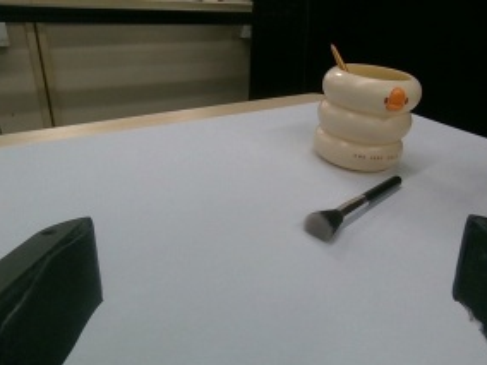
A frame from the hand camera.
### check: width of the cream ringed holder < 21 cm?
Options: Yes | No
Yes

